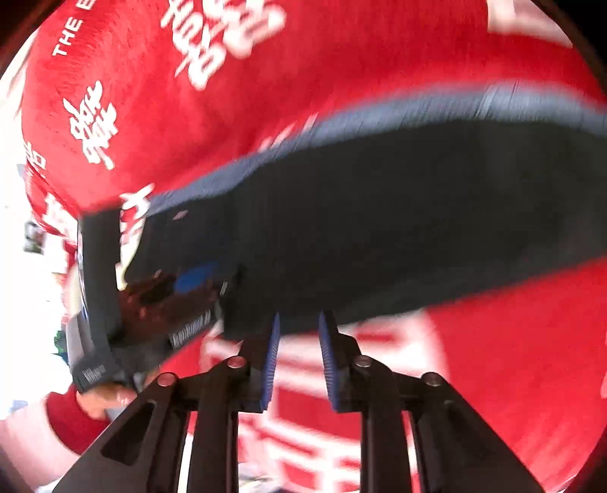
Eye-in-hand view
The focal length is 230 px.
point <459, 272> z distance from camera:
0.119 m.
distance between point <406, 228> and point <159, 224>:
0.389 m.
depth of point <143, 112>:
0.248 m.
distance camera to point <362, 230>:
0.163 m.
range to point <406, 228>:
0.145 m.
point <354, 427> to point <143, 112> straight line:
0.466 m.
